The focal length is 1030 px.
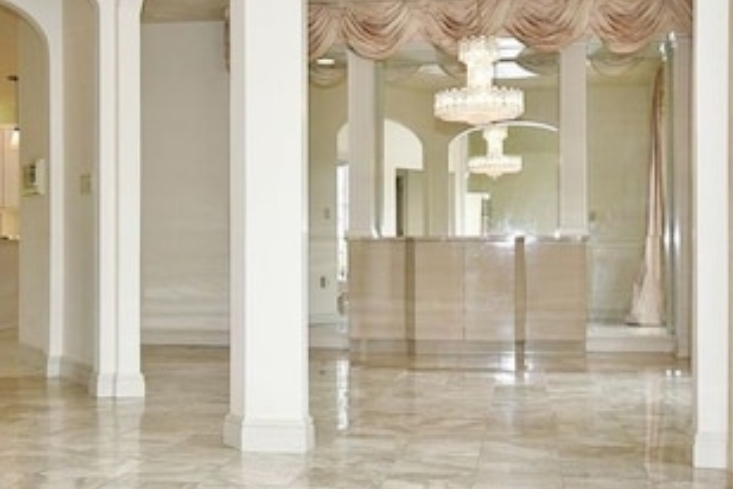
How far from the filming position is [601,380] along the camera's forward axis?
23.4 ft

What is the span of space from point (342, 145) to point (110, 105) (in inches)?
252

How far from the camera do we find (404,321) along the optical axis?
30.7ft

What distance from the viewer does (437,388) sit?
678cm

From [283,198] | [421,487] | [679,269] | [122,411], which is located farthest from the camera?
[679,269]

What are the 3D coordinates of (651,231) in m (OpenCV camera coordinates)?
(3.05, -0.14, 10.97)

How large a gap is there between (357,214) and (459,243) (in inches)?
42.2

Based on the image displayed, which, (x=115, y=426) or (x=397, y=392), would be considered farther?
(x=397, y=392)

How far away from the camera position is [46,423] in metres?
5.28

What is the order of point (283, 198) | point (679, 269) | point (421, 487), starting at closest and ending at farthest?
point (421, 487), point (283, 198), point (679, 269)

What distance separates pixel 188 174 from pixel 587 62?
13.0 ft

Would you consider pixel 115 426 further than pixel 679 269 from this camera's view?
No

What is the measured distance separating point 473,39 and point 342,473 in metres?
5.13

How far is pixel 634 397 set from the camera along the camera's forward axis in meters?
6.31

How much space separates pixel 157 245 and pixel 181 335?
0.92 meters

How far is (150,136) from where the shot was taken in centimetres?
1001

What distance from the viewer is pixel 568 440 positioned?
15.9 ft

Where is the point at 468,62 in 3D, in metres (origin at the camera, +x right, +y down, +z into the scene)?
(0.84, -1.50, 8.48)

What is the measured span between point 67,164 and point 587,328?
15.9 ft

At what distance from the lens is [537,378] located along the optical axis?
7272 millimetres

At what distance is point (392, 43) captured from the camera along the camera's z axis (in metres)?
9.38

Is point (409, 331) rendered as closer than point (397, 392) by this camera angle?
No

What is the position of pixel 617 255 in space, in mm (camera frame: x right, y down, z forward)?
(2866, 123, 11679)
